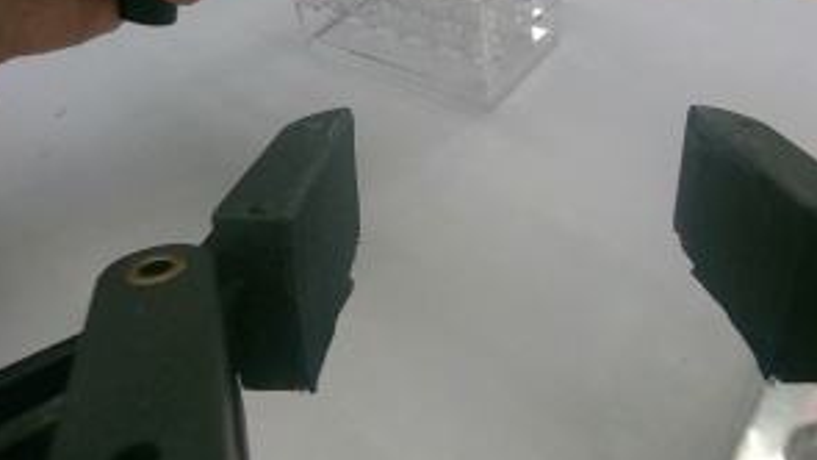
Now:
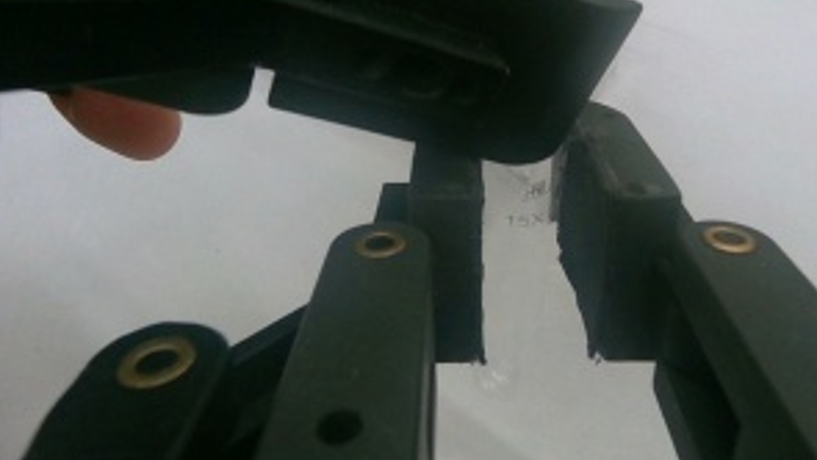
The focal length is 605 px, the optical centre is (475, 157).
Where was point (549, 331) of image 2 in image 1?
[492, 191]
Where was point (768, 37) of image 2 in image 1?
[676, 18]
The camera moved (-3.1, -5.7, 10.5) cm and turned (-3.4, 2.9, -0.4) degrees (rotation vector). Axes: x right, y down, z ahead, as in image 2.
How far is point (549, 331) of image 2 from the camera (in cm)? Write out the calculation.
In image 1: (492, 191)
Lens distortion: small
Corrected for the turn = (492, 191) rotated by (3.4, -2.9, 0.4) degrees = (461, 155)
Shift in y = 155 - 331 = -176 px
Pixels from centre = 155 - 157 = -2 px
Depth = (focal length * move down - pixels from centre * move ahead) / shift = (605 * (-5.7) - (-2) * 10.5) / (-176) = (-3448.5 - (-21)) / (-176) = -3427.5 / (-176) = 19.5 cm
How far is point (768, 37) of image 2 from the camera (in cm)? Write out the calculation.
In image 1: (676, 18)
Lens distortion: small
Corrected for the turn = (676, 18) rotated by (3.4, -2.9, 0.4) degrees = (646, -17)
Shift in x = 646 - 768 = -122 px
Pixels from centre = 646 - 475 = 171 px
Depth = (focal length * move right - pixels from centre * move ahead) / shift = (605 * (-3.1) - 171 * 10.5) / (-122) = (-1875.5 - 1795.5) / (-122) = -3671 / (-122) = 30.1 cm
